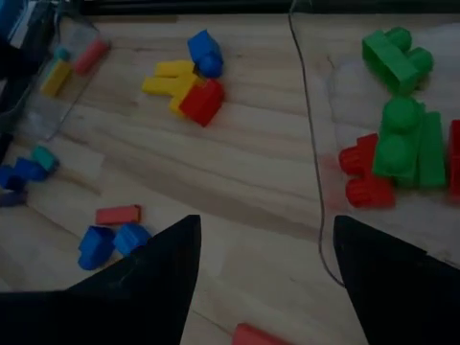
Would tapping the small green plastic block at (401, 65) from the right move it closer to the middle of the image? -> yes
After swapping the red block at (200, 105) with the small green plastic block at (401, 65), is the red block at (200, 105) on the right or left side of the small green plastic block at (401, 65), as seen by the camera? -> right
